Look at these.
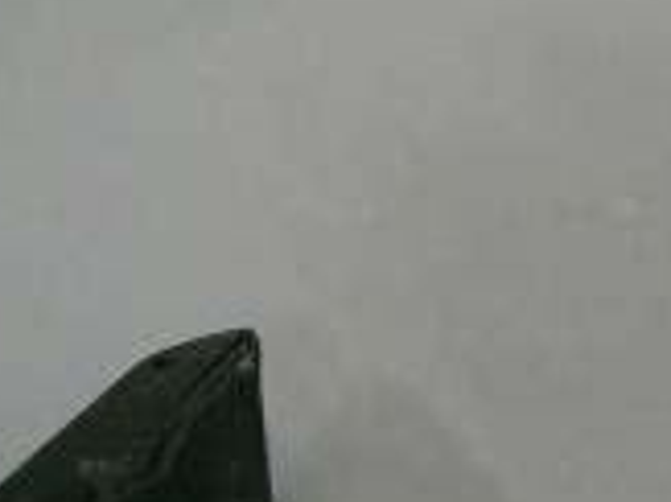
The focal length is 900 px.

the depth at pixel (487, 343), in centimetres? 11.2
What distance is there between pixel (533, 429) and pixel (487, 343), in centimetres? 1.3
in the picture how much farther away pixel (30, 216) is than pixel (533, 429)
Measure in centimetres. 3.4
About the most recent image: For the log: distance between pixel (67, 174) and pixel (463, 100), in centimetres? 5.8
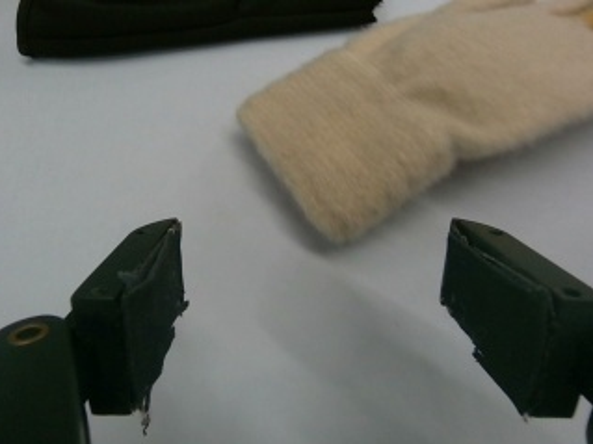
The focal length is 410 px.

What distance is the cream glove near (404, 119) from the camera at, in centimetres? 14.0
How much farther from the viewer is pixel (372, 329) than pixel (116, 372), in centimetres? 6.4
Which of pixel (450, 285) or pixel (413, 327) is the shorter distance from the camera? pixel (450, 285)
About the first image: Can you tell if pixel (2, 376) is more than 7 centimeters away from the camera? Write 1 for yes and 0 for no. 1
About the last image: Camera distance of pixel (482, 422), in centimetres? 11.7
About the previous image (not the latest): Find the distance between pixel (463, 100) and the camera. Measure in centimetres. 13.5
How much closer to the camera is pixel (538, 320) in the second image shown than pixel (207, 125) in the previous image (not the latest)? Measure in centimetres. 7.2
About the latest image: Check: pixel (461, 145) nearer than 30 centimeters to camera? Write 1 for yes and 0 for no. 1
